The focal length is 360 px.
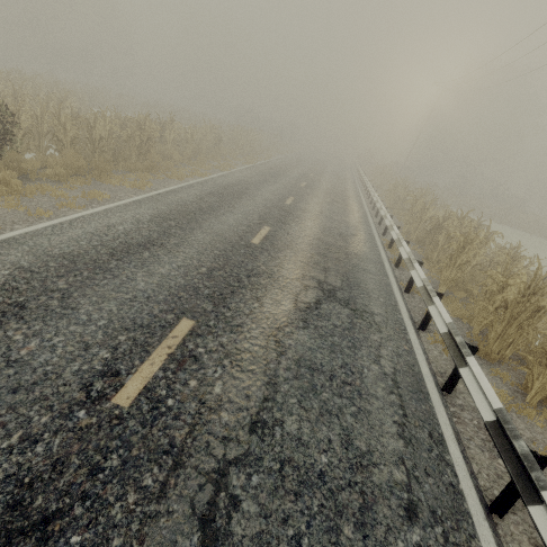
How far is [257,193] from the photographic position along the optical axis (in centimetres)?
1461

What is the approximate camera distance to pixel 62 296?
4.73m

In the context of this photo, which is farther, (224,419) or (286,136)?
(286,136)

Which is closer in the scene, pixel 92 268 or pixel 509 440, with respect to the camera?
pixel 509 440

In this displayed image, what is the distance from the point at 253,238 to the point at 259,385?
5.44m

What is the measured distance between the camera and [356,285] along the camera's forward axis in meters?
8.17

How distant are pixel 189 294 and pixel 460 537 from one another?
4411mm

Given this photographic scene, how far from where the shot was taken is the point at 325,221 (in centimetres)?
1329

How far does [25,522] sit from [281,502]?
1.83 meters

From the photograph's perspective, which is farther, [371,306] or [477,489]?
[371,306]

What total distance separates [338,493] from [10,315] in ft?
13.3

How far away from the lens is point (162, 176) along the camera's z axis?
14114mm

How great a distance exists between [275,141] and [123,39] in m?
32.0

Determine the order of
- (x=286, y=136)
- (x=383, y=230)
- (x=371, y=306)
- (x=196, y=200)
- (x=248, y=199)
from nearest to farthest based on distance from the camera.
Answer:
(x=371, y=306), (x=196, y=200), (x=248, y=199), (x=383, y=230), (x=286, y=136)

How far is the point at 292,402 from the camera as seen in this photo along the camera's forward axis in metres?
4.03

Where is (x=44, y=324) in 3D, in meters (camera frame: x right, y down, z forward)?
(-2.65, 0.60, 4.12)

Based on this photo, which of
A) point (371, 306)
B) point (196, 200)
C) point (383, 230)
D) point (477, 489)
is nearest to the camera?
point (477, 489)

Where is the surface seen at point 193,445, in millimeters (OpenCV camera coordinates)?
(-724, 1548, 3155)

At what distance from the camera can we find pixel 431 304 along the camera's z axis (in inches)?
262

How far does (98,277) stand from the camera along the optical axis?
17.8 feet

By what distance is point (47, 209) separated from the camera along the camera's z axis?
25.2 ft
